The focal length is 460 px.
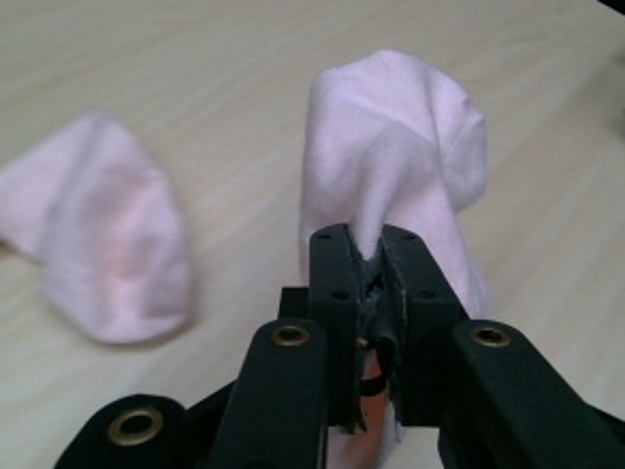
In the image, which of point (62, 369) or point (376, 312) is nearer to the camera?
point (376, 312)

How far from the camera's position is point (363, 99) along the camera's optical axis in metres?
0.142

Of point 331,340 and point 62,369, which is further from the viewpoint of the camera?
point 62,369

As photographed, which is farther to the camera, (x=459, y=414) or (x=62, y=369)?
(x=62, y=369)

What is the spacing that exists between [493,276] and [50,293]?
229 mm

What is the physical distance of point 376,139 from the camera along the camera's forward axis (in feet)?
0.431

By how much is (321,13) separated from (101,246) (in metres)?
0.254

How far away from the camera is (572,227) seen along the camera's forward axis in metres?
0.279

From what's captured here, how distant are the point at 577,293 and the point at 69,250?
27.3cm

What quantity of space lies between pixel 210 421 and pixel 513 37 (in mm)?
415

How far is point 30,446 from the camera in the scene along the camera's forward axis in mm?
189

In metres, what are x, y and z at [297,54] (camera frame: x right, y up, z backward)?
(-0.011, 0.133, -0.343)

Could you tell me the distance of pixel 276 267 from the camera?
9.59 inches

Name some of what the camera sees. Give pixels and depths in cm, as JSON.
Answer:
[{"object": "cloth", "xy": [393, 146], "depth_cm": 12.8}]

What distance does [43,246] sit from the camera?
0.781ft

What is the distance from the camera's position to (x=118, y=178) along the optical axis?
0.266 metres

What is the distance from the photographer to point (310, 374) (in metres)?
0.065

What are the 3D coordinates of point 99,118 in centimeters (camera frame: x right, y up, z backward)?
(-13.2, 7.2, -28.9)
